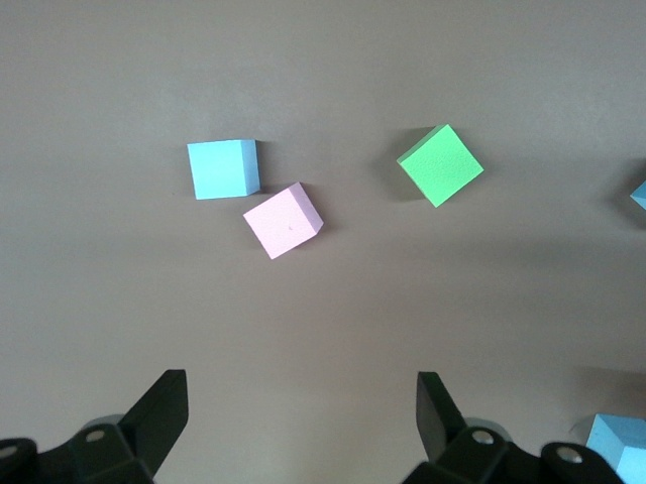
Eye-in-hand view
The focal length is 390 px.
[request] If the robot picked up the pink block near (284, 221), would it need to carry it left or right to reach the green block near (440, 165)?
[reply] right
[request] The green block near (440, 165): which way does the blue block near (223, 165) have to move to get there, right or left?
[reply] right
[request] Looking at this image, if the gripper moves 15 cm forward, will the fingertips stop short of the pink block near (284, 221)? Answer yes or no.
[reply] yes
